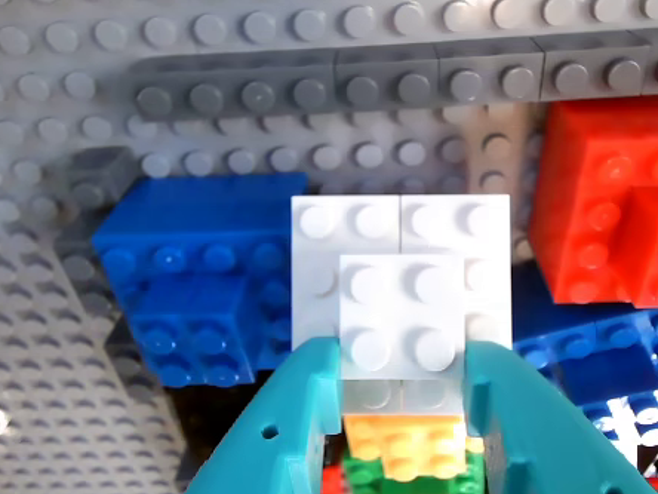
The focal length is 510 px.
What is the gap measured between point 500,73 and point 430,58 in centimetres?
1.1

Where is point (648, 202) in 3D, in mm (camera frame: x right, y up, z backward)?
(48, 7, -74)

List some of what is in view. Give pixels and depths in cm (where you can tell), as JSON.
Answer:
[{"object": "wider white brick", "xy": [408, 236]}, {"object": "dark-grey frame wall", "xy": [491, 70], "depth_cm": 7.8}]

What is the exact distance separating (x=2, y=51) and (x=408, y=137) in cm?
7.2

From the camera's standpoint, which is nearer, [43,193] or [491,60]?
[491,60]

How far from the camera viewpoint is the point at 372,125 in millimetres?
94

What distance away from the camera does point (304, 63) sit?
3.18 inches

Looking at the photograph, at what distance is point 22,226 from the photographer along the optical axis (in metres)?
0.115

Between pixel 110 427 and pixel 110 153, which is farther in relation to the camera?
pixel 110 427

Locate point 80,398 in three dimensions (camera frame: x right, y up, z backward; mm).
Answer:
(-67, -41, -150)

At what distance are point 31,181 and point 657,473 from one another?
0.497ft

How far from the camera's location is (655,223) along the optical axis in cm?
7.1

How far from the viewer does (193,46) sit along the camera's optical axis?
0.291ft

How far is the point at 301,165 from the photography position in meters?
0.101

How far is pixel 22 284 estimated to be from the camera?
0.411 feet

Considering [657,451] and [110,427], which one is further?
[110,427]

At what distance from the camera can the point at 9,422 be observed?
15.9 cm

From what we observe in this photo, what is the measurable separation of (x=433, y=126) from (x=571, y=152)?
0.083 ft
